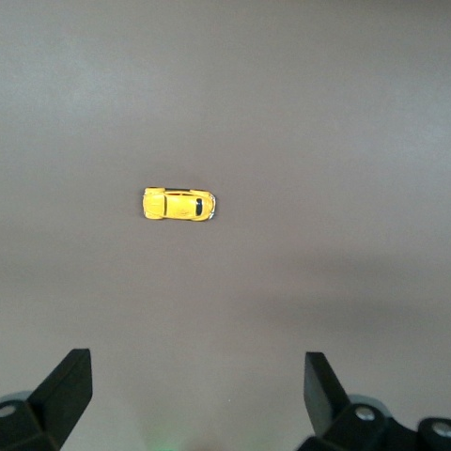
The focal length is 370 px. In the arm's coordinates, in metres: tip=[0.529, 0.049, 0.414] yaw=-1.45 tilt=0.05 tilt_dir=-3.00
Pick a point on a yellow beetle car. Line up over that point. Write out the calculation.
Yellow beetle car: at (163, 202)
Going straight down, the gripper lands at: (215, 220)
Offset right in the picture ≈ -0.076 m
Offset up in the picture ≈ 0.032 m
Picture right, in the arm's axes = (cos(yaw), sin(yaw)) = (cos(-1.45), sin(-1.45)) = (0.121, -0.993)
Picture up, in the arm's axes = (-sin(yaw), cos(yaw)) = (0.993, 0.121)
Move = offset right * picture right + offset up * picture up = -0.076 * (0.121, -0.993) + 0.032 * (0.993, 0.121) = (0.023, 0.079) m
Goal = tip + move = (0.529, 0.049) + (0.023, 0.079) = (0.552, 0.128) m
Distance to move = sqrt(0.023^2 + 0.079^2) = 0.082 m
Lined up to begin with (within 0.02 m)? 0.082 >= 0.02, so no
